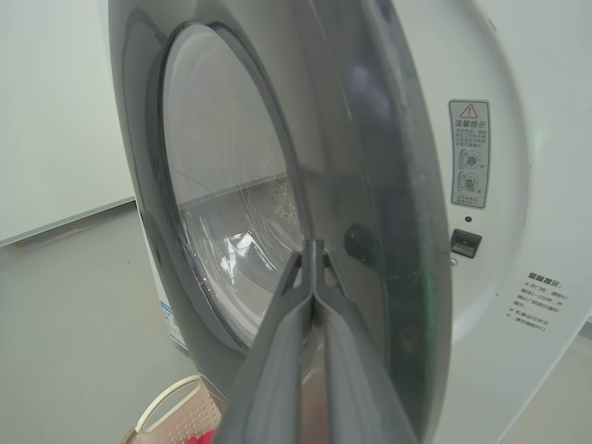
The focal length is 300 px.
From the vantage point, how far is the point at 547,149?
16.8 centimetres

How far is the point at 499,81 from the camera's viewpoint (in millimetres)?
179

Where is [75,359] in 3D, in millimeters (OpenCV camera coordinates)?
(-451, 281, 617)

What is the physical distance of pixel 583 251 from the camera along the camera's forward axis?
0.573 ft

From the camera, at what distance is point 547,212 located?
179mm

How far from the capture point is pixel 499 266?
218mm

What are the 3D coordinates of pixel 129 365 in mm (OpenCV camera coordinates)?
(-337, 291, 616)

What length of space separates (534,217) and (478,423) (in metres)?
0.198

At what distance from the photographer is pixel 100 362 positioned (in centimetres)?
61.6

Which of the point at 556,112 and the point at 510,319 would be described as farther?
the point at 510,319

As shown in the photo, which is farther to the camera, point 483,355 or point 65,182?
point 65,182

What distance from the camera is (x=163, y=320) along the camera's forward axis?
0.723 metres

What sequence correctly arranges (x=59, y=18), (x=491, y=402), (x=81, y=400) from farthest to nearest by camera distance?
(x=59, y=18) → (x=81, y=400) → (x=491, y=402)

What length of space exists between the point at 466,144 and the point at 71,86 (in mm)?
1019

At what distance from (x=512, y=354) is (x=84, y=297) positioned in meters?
0.885

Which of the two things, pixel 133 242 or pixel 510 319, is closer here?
pixel 510 319

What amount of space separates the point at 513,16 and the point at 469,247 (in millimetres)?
150

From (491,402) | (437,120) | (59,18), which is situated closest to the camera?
(437,120)

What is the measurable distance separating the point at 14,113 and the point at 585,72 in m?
1.092

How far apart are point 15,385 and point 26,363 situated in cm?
5.0

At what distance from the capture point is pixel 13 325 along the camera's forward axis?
2.201 feet

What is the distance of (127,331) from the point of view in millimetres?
688

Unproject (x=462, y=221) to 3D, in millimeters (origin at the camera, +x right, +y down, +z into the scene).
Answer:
(125, -1, 226)
